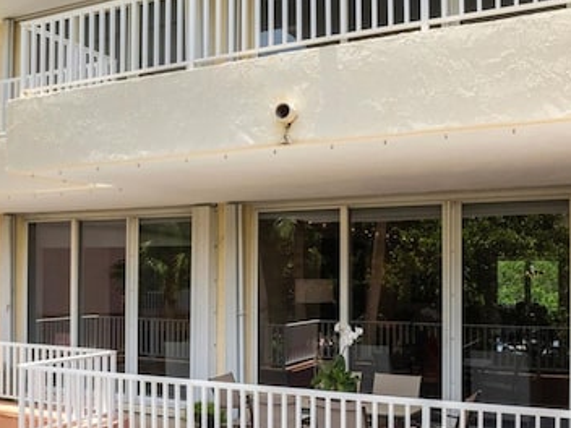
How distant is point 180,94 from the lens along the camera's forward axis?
19.8ft

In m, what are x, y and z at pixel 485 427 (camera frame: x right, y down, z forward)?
(2.37, 2.54, 7.76)

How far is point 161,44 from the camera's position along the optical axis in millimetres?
10447

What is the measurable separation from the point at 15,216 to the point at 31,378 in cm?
492

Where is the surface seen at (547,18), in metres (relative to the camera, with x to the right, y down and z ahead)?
(1.84, -1.37, 4.85)

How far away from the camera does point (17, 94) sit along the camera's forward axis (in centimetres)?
1017

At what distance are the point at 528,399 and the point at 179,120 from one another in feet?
16.8

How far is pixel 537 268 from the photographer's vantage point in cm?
774

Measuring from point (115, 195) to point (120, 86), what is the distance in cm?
268

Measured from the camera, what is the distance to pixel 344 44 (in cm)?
544

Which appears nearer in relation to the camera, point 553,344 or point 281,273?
point 553,344

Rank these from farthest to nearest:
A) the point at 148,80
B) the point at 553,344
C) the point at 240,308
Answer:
the point at 240,308 → the point at 553,344 → the point at 148,80

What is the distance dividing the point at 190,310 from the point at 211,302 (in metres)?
0.49

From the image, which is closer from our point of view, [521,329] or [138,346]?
[521,329]

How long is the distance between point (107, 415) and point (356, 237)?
3.81 m

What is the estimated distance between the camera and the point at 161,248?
10.0m

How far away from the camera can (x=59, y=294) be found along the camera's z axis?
10880 millimetres

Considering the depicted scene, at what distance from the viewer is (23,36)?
7874 mm

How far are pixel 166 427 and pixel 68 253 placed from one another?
17.9 feet

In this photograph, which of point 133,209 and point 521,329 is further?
point 133,209

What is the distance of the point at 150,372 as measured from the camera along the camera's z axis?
9.91 m

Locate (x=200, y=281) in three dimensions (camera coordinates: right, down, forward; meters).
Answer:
(-1.25, 0.98, 9.41)

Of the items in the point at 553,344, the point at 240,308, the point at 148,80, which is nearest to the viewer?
the point at 148,80
